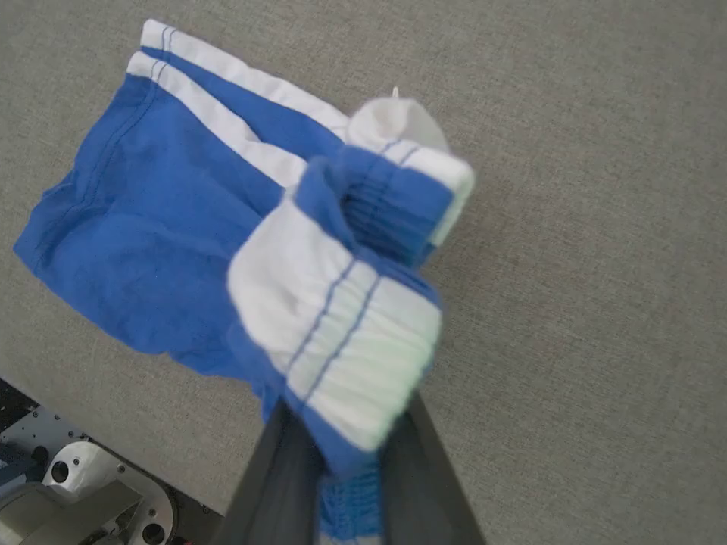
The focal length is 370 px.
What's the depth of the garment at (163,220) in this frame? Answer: Roughly 21 cm.
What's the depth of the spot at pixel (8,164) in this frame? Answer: Roughly 23 cm.
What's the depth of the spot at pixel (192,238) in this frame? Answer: Roughly 21 cm.
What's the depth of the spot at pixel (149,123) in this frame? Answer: Roughly 22 cm.
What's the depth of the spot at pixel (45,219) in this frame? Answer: Roughly 20 cm.
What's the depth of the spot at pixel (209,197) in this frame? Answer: Roughly 21 cm.
